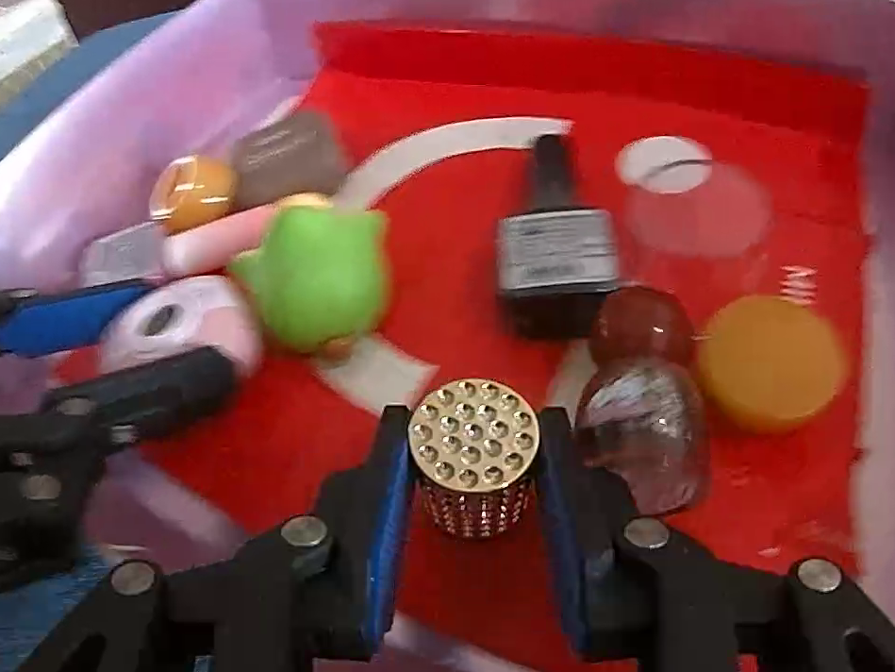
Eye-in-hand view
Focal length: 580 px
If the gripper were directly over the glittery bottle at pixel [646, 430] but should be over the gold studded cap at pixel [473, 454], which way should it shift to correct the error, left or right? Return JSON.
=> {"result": "left"}
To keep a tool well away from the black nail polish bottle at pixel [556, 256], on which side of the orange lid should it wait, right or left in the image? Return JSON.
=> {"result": "right"}
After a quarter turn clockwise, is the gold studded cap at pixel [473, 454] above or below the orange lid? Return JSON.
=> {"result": "above"}
